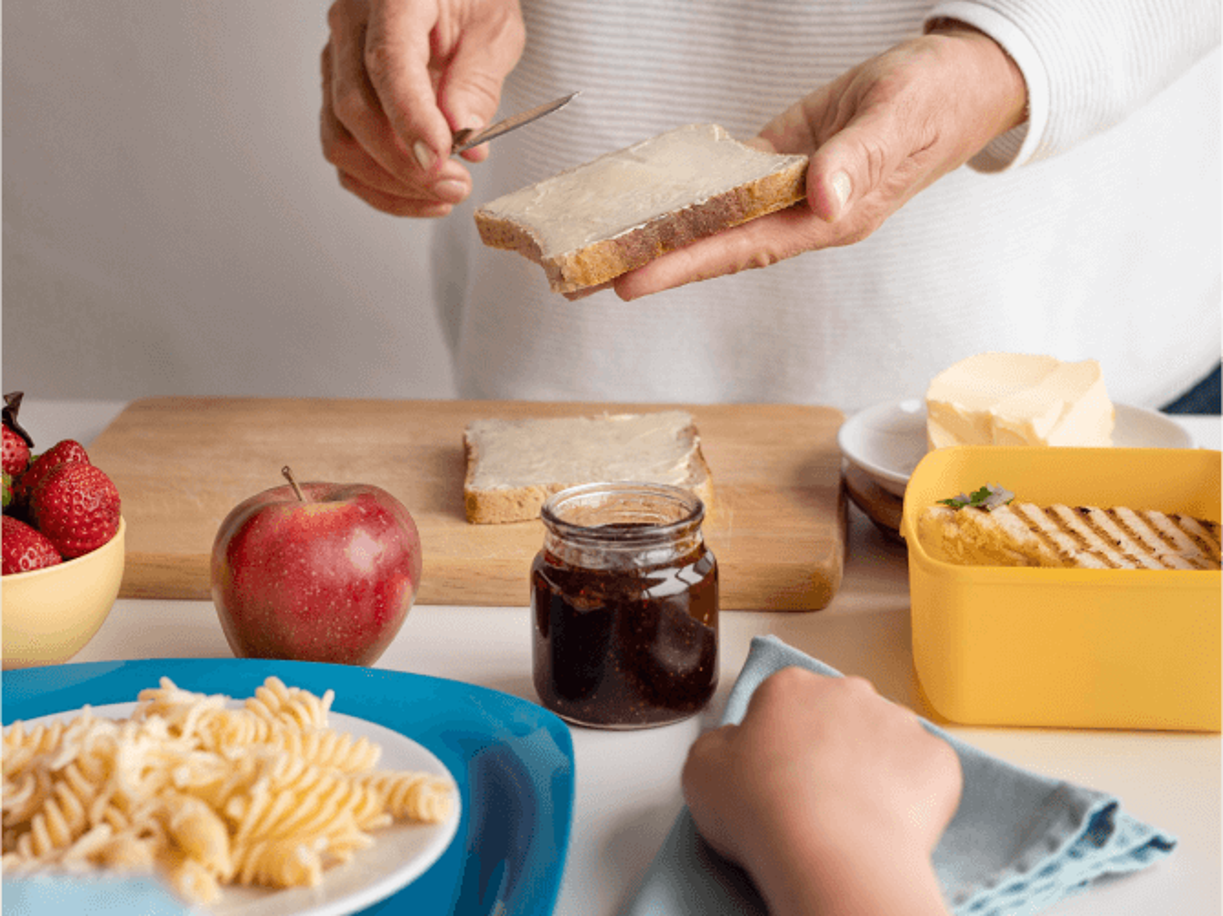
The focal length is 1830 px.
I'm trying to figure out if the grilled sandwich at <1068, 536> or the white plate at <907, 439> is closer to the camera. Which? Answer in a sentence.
Comparing the grilled sandwich at <1068, 536> with the white plate at <907, 439>, the nearer to the camera is the grilled sandwich.
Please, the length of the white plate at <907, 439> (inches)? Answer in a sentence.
The physical length of the white plate at <907, 439> comes to roughly 6.2 in.
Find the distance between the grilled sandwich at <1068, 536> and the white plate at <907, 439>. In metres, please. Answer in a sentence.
The white plate at <907, 439> lies at a distance from the grilled sandwich at <1068, 536> of about 0.189 m.
